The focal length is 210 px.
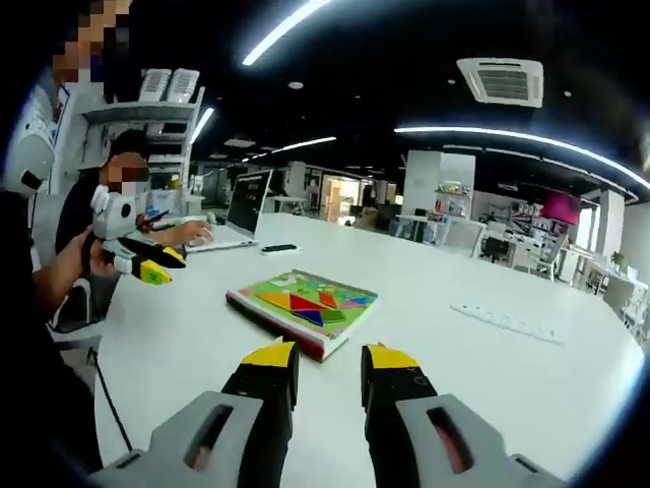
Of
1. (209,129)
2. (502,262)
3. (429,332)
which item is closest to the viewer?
(429,332)

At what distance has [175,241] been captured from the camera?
0.564 metres

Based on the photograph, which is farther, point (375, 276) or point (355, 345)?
point (375, 276)

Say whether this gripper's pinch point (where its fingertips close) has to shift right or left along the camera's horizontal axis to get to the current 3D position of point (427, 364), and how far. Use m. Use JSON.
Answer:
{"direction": "right", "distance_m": 0.119}

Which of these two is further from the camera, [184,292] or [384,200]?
[384,200]

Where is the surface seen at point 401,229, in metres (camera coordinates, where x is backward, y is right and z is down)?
(-4.309, 1.514, -0.355)

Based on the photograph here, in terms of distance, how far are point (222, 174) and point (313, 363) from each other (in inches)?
240.92

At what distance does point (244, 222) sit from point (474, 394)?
2.855ft

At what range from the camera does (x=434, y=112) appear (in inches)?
106.38

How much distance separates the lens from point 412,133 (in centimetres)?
396.0

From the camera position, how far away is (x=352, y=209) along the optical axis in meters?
5.219

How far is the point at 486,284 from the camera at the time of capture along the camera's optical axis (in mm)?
521

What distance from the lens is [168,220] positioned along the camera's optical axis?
1161 mm

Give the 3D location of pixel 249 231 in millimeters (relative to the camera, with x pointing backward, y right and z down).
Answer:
(-766, -299, -56)

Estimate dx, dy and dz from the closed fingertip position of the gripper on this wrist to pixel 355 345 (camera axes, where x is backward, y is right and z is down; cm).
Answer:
(-15.0, 2.6, 8.3)

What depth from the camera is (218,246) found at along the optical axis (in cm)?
64.3

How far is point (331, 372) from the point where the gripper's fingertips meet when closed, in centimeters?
13.3

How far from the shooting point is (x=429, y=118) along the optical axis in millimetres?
2971

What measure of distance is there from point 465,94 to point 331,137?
3442 millimetres

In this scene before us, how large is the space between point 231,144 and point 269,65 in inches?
134.67

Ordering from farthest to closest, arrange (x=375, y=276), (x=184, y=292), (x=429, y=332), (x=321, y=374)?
1. (x=375, y=276)
2. (x=184, y=292)
3. (x=429, y=332)
4. (x=321, y=374)

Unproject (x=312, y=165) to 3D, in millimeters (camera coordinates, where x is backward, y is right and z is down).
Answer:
(-5240, -435, -2081)

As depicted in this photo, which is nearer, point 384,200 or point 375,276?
point 375,276

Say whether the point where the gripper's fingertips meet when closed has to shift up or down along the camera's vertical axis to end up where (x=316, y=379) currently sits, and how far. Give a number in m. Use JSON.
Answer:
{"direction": "down", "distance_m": 0.095}

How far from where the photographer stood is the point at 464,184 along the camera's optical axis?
10.578 feet

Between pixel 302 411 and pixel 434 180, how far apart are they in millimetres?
5364

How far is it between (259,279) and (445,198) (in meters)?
3.893
